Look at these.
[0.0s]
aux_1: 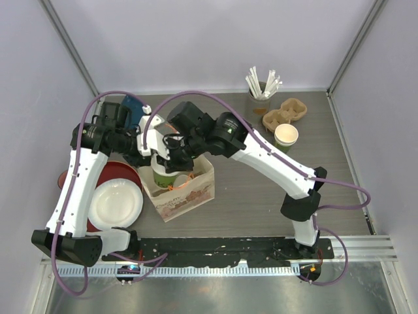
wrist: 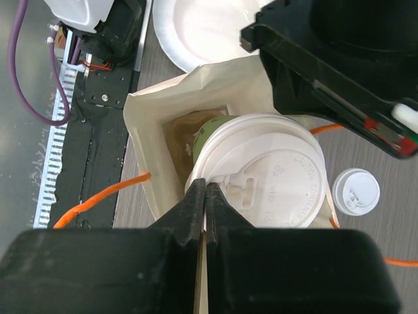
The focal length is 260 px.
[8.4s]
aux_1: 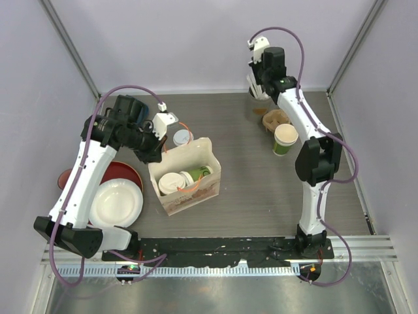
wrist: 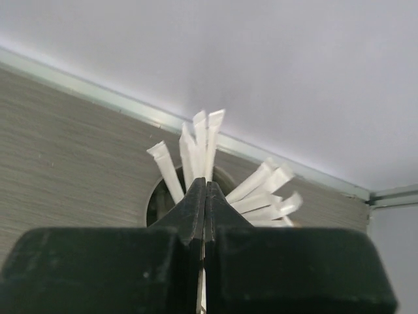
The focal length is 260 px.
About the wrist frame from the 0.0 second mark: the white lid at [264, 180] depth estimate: 14.7 centimeters
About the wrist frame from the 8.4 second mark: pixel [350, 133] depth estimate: 37.4 centimeters
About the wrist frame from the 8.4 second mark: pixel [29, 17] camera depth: 32.9 centimeters
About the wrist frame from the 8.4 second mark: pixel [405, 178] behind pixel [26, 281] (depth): 42.0 centimeters
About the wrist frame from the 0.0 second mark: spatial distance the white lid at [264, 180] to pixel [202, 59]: 32.8 centimeters
